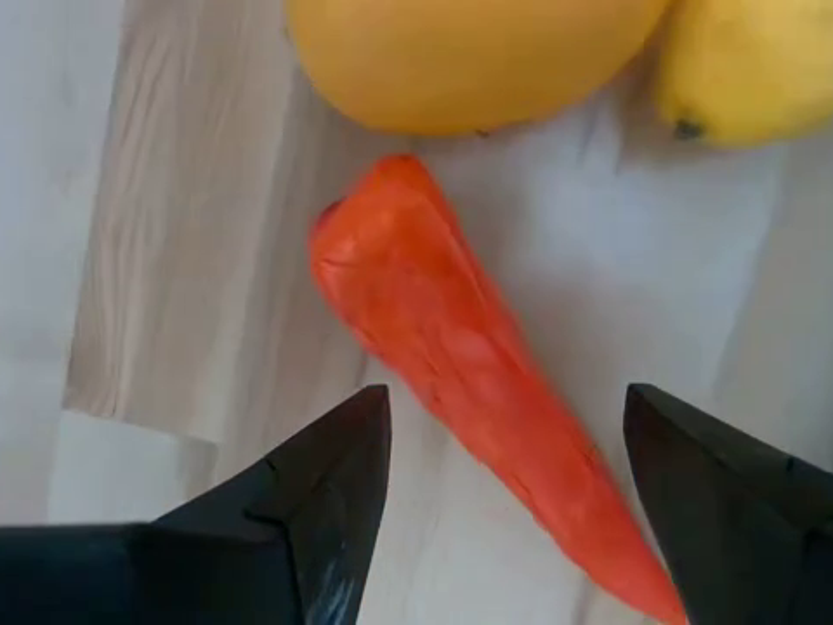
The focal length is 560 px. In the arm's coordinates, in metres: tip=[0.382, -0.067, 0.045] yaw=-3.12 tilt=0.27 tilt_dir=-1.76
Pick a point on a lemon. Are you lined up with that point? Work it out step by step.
Lemon: at (780, 61)
Spot straight below the gripper: (499, 391)
Offset right in the image ≈ 0.051 m
Offset up in the image ≈ 0.068 m
Image right, in the arm's axes = (cos(yaw), sin(yaw)) = (cos(-3.12), sin(-3.12)) = (-1.000, -0.022)
Image up, in the arm's axes = (-sin(yaw), cos(yaw)) = (0.022, -1.000)
Move = offset right × image right + offset up × image up = 0.051 × (-1.000, -0.022) + 0.068 × (0.022, -1.000) = (-0.050, -0.069) m
New position = tip + move = (0.382, -0.067) + (-0.050, -0.069) = (0.332, -0.136) m
Length of the move = √((-0.050)² + (-0.069)²) = 0.085 m
Lined up (within 0.02 m)? 0.085 ≥ 0.02, so no
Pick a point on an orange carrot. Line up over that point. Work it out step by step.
Orange carrot: at (467, 391)
Spot straight below the gripper: (499, 391)
Offset right in the image ≈ -0.007 m
Offset up in the image ≈ 0.000 m
Image right, in the arm's axes = (cos(yaw), sin(yaw)) = (cos(-3.12), sin(-3.12)) = (-1.000, -0.022)
Image up, in the arm's axes = (-sin(yaw), cos(yaw)) = (0.022, -1.000)
Move = offset right × image right + offset up × image up = -0.007 × (-1.000, -0.022) + 0.000 × (0.022, -1.000) = (0.007, 0.000) m
New position = tip + move = (0.382, -0.067) + (0.007, 0.000) = (0.389, -0.067) m
Length of the move = √(0.007² + 0.000²) = 0.007 m
Lined up before the move (within 0.02 m)? 0.007 < 0.02, so yes
